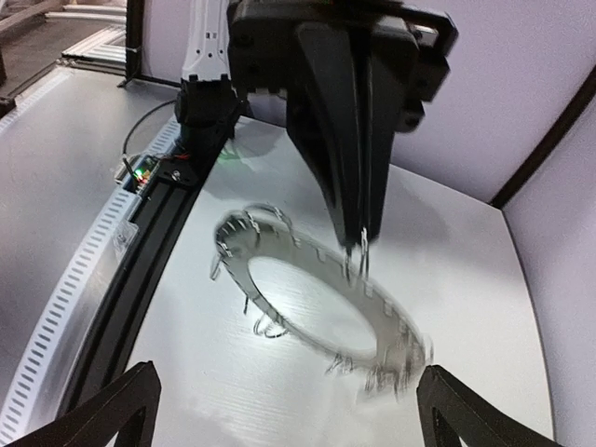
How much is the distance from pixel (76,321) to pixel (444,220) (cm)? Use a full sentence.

Taking depth into account, pixel (76,321) and pixel (444,220) are 67.2 centimeters apart.

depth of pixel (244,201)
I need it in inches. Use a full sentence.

From where the picture was taken, pixel (244,201) is about 19.8 inches away.

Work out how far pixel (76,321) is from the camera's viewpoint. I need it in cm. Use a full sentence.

Looking through the camera, pixel (76,321) is about 31.1 centimeters away.

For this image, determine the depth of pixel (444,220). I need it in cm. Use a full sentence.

The depth of pixel (444,220) is 62.2 centimeters.

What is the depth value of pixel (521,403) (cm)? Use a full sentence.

The estimated depth of pixel (521,403) from the camera is 38.4 centimeters.

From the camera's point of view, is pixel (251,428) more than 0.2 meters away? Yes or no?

Yes

